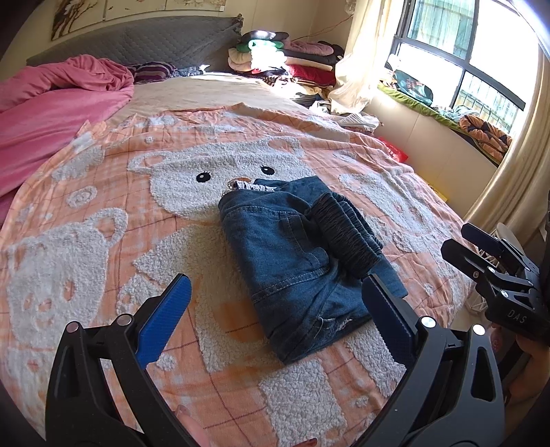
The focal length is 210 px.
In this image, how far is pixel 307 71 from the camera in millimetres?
1493

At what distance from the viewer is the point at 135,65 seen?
107.2 cm

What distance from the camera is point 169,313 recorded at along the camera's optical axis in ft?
0.268

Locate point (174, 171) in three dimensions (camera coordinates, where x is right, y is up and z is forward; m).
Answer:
(-0.174, 0.086, 0.335)

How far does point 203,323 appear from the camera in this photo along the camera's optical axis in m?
0.175

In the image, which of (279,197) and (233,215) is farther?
(279,197)

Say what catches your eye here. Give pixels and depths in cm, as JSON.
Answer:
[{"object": "dark elastic waistband", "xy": [347, 233], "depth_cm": 20.4}]

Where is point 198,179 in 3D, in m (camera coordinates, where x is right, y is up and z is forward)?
(-0.125, 0.067, 0.330)

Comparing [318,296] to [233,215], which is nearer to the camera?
[318,296]

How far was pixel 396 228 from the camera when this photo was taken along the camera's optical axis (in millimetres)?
325

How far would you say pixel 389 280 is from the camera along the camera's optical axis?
222 millimetres

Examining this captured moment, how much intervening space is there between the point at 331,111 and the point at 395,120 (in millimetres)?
599

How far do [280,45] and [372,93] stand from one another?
2.922 ft

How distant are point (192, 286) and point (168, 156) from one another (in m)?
0.282

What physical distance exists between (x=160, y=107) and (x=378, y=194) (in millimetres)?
758

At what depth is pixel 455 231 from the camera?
1.221 ft

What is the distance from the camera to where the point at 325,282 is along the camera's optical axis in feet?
0.563

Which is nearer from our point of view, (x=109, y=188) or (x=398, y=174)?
(x=109, y=188)
